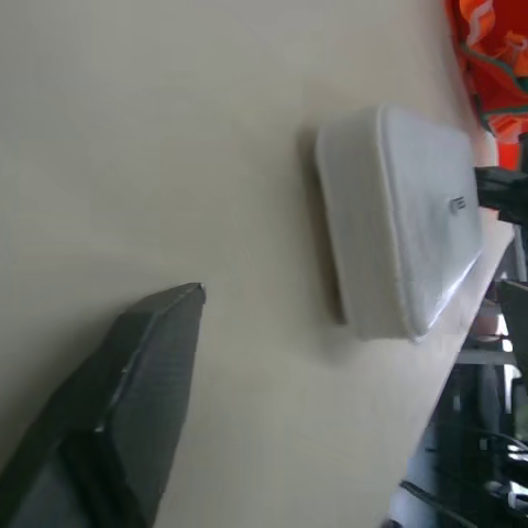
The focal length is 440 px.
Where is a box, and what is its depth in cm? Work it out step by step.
Position in the image: (400, 219)
Endpoints: (384, 106), (426, 333)
Size in the image = √((426 - 384)² + (333 - 106)²) = 231 px
True size ≈ 7.7 cm
Depth = focal length · true size / size in the image = 440 · 7.7 / 231 = 14.7 cm
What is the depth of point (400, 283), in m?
0.143
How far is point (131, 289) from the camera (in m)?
0.091
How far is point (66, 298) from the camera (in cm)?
8.0
